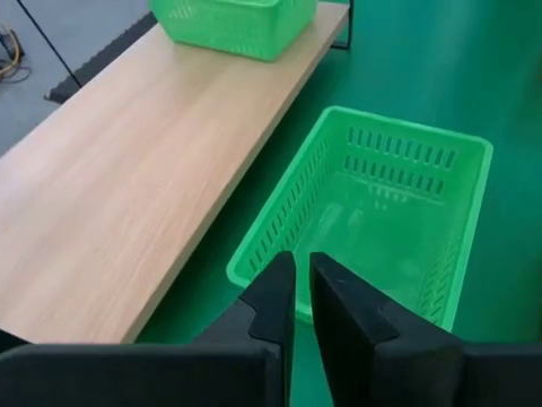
For the green basket at (378,215) versus the spot at pixel (40,120), closer to the camera is the green basket at (378,215).
The photo places the spot at pixel (451,154) at a depth of 25 centimeters.
From the viewpoint of this photo, the spot at pixel (363,349) is 6 centimeters away.
